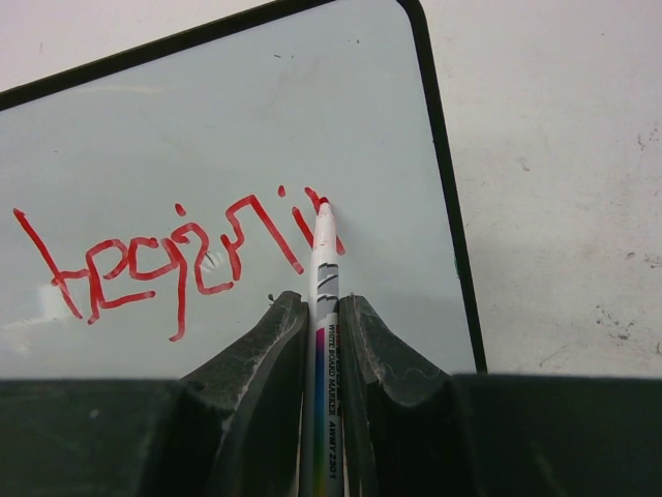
- Which of the lettering near <177, 253> or the white whiteboard marker near <323, 300> is the shorter distance from the camera?
- The white whiteboard marker is the nearer one.
- depth of the board near <154, 145>
Use centimeters.
- Its depth is about 17 cm.
- The point at <392, 305> is how far from the camera in centimeters?
- Estimated at 21 cm.
- Tell me if the point at <433, 351> is nearer to the camera than 10 cm. Return a boolean.
- False
- Which object has the greater depth, the point at <299, 109> or the point at <140, 464>?
- The farther one is the point at <299, 109>.
- Tell me the distance from the viewpoint to the point at <307, 371>. Use centimeters.
- I'd estimate 12 cm.
